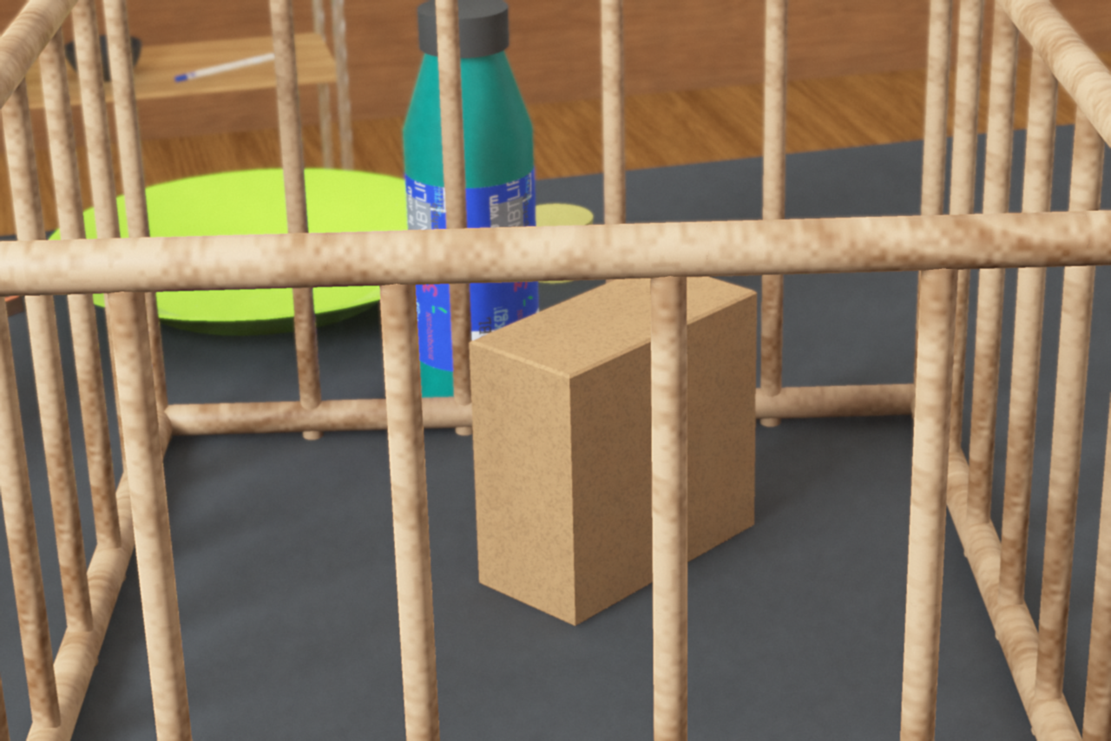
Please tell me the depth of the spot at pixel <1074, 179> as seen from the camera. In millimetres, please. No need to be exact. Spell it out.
five hundred nineteen millimetres
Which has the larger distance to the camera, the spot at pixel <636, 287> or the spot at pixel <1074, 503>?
the spot at pixel <636, 287>
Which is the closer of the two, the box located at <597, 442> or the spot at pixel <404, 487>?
the spot at pixel <404, 487>
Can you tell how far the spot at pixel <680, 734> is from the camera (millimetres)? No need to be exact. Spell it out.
four hundred sixty-three millimetres
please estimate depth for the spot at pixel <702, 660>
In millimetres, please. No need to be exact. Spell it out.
six hundred eighteen millimetres
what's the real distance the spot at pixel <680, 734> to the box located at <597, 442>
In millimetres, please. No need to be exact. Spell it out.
one hundred sixty-eight millimetres
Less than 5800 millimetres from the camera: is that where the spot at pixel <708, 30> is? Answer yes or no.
yes
